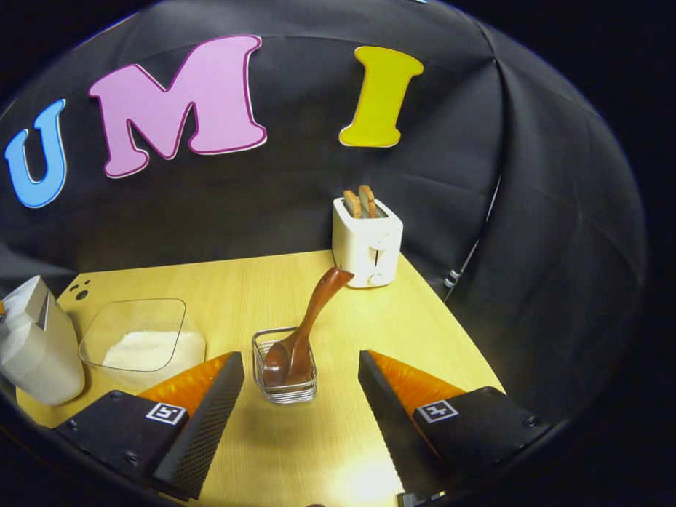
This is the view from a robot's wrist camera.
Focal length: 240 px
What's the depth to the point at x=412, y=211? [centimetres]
62.2 cm
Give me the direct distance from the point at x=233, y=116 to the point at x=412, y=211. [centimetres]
51.0 cm
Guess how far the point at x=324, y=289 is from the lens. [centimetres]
28.0 cm
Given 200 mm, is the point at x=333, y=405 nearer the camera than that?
No
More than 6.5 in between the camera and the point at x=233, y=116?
Yes
